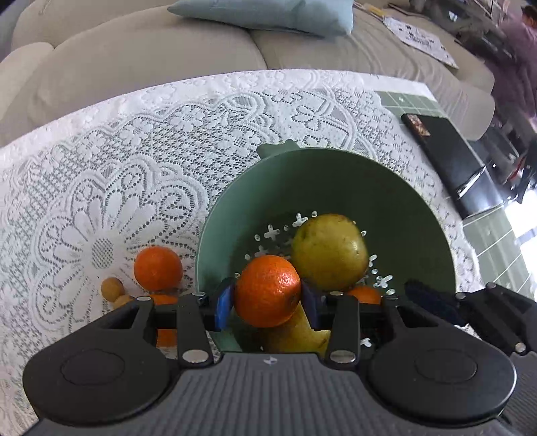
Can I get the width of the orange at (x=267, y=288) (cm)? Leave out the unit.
3.8
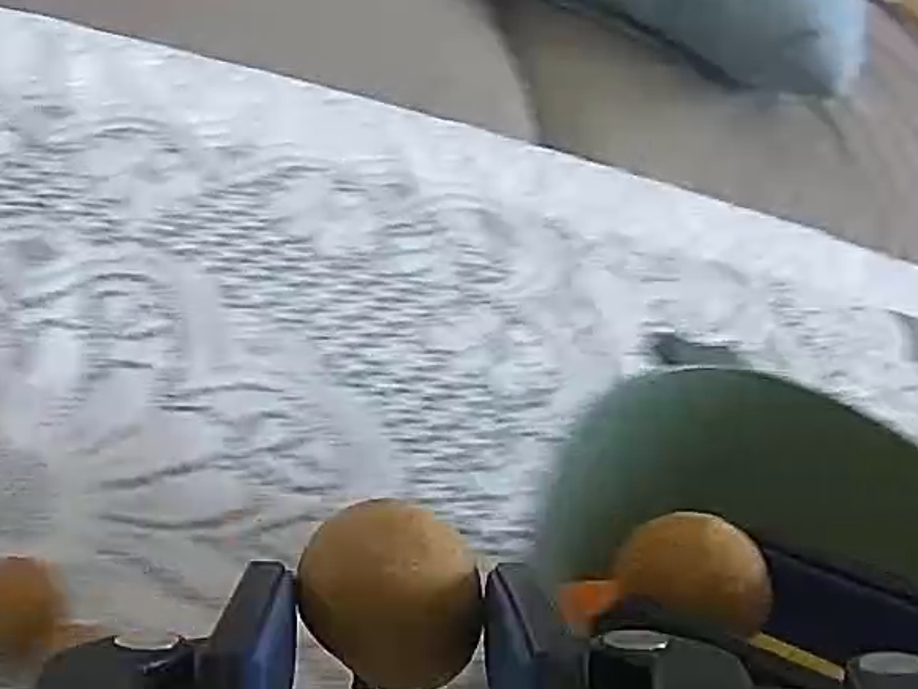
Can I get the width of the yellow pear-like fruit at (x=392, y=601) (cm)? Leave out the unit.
2.6
